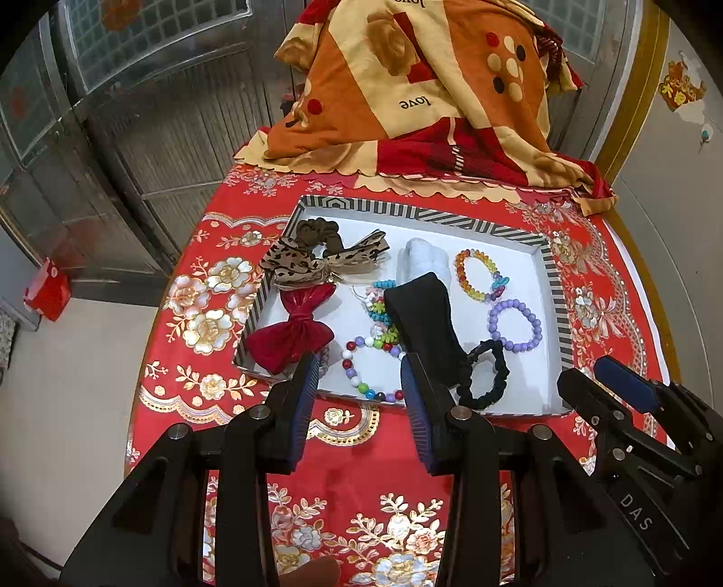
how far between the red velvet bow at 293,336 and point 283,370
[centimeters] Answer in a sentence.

The red velvet bow at 293,336 and point 283,370 are 3.4 cm apart.

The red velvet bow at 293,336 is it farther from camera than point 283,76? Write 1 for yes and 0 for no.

0

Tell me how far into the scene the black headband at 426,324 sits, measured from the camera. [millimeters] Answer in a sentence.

From the viewpoint of this photo, the black headband at 426,324 is 228 mm away.

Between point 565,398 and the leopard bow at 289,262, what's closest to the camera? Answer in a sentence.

Weighing point 565,398 against the leopard bow at 289,262 for camera distance, the nearer is point 565,398.

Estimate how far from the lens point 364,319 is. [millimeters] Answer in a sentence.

Point 364,319 sits 285 mm from the camera.

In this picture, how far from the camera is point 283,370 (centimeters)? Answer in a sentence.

Measured from the camera, point 283,370 is 24.3 cm away.

